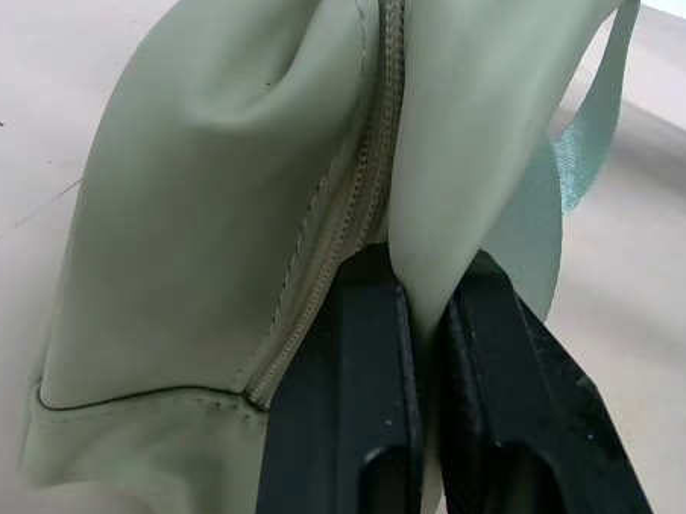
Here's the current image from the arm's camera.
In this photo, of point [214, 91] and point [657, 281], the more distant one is point [657, 281].
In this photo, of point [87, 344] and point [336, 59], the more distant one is point [87, 344].
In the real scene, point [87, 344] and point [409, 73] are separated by 2.9in, point to point.
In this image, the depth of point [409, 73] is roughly 3.3in.
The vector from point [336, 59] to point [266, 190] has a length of 0.9in.
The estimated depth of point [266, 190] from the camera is 3.6in.
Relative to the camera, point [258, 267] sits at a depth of 4.0in.
